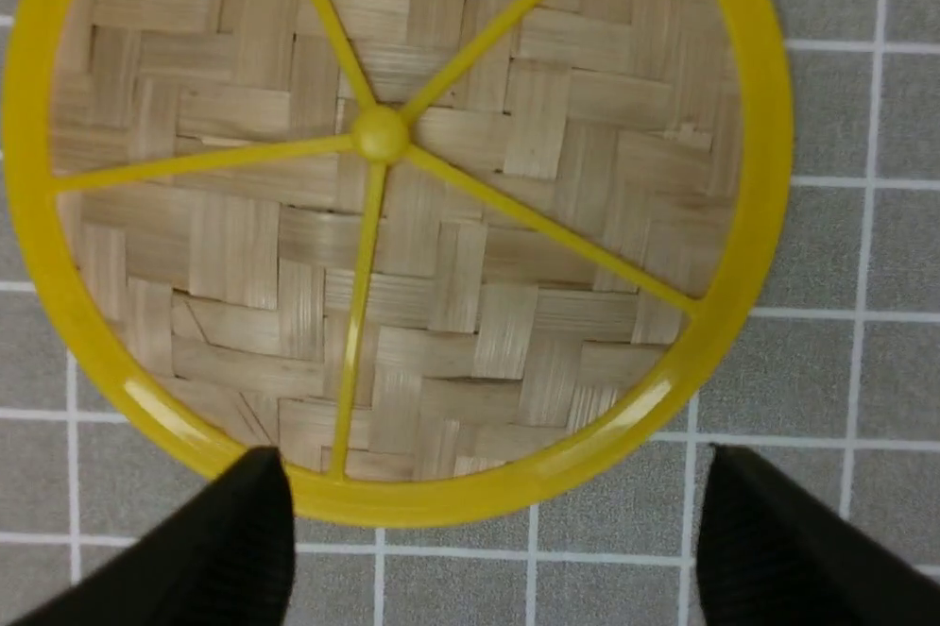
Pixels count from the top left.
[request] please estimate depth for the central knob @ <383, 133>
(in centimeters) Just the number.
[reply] 20
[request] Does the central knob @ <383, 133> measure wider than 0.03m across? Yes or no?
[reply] no
